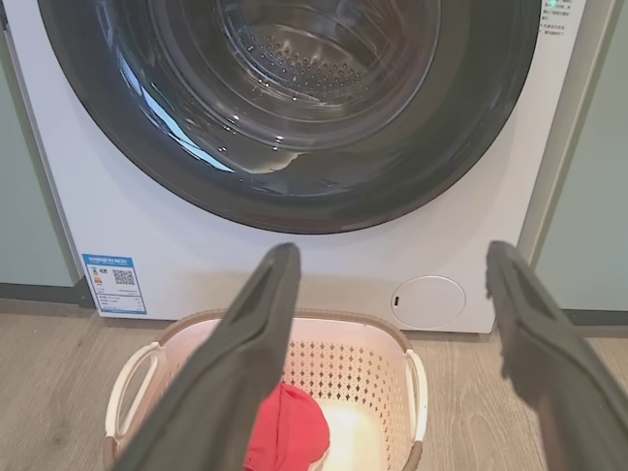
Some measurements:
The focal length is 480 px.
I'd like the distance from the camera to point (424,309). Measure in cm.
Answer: 70.9 cm
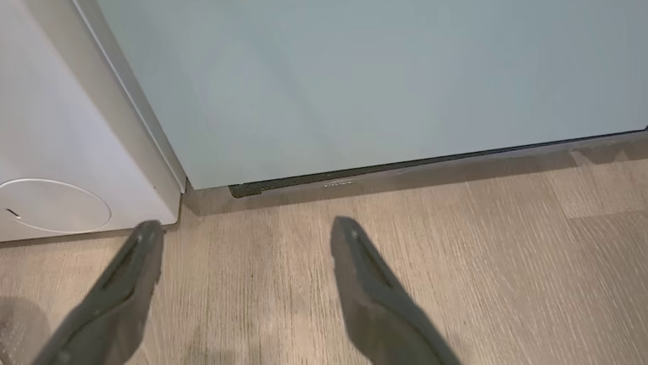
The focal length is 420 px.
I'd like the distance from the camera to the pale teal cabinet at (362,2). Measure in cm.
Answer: 24.1 cm
